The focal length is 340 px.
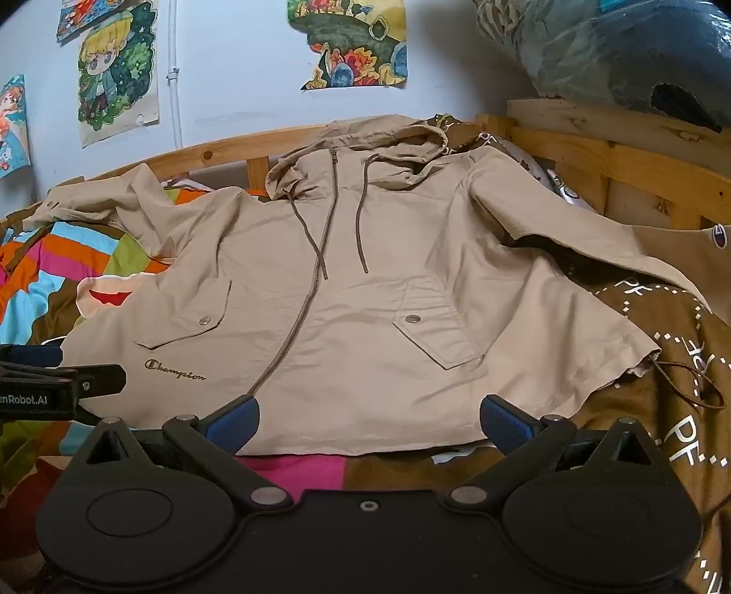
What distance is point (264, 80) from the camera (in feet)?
1.92

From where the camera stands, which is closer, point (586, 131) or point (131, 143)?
point (586, 131)

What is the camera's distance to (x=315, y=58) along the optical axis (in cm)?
57.5

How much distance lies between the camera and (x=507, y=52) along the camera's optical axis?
0.46 metres

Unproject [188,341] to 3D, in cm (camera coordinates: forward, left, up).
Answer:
(32.5, 19.3, -2.7)

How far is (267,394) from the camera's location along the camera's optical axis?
0.831ft

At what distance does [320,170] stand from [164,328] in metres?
0.37

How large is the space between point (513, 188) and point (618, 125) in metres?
0.21

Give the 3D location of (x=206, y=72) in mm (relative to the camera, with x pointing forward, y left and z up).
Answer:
(549, 366, 539)

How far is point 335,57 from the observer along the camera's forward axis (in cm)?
57.9

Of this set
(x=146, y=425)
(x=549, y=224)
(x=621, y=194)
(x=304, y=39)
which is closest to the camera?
(x=146, y=425)

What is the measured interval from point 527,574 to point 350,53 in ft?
2.67

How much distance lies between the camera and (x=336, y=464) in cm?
18.1

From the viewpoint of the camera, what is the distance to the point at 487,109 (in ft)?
2.19

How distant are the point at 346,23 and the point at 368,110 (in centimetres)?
22.2

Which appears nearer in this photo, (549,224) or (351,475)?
(351,475)

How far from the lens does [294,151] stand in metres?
0.59

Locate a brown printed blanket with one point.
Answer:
(676, 366)
